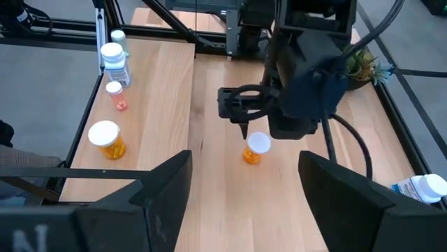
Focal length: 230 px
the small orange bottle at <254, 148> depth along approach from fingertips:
11.1 in
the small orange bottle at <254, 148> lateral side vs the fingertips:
Right
